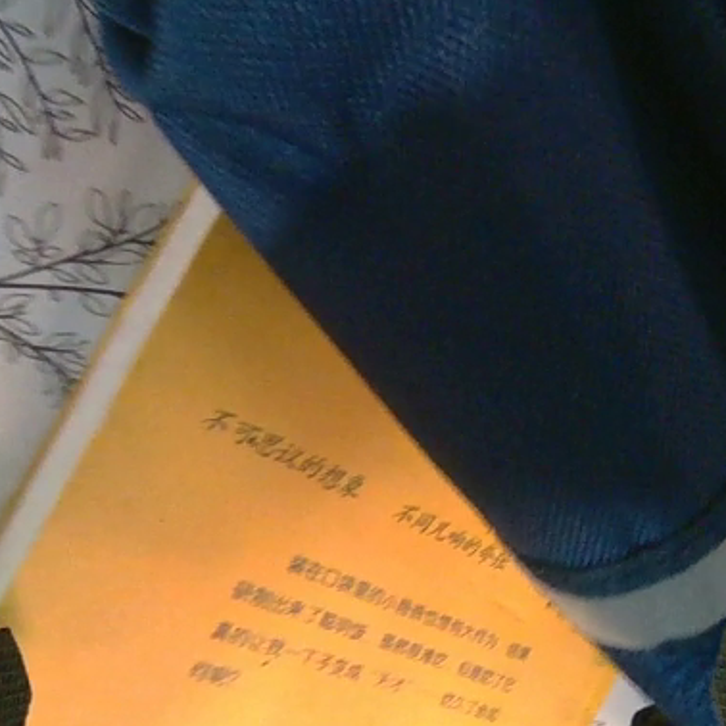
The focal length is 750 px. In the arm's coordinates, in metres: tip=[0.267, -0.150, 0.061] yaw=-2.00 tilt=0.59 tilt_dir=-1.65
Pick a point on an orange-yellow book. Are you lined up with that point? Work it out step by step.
Orange-yellow book: pixel (314, 580)
Where the gripper would land: (261, 559)
Gap right in the picture ≈ 0.009 m
Gap up in the picture ≈ -0.007 m
Picture right, in the arm's axes = (cos(yaw), sin(yaw)) = (cos(-2.00), sin(-2.00)) = (-0.416, -0.909)
Picture up, in the arm's axes = (-sin(yaw), cos(yaw)) = (0.909, -0.416)
Move = gap right × picture right + gap up × picture up = 0.009 × (-0.416, -0.909) + (-0.007) × (0.909, -0.416) = (-0.010, -0.005) m
Goal = tip + move = (0.267, -0.150) + (-0.010, -0.005) = (0.257, -0.155) m
Distance to move = √((-0.010)² + (-0.005)²) = 0.011 m
Lined up (within 0.02 m)? 0.011 < 0.02, so yes
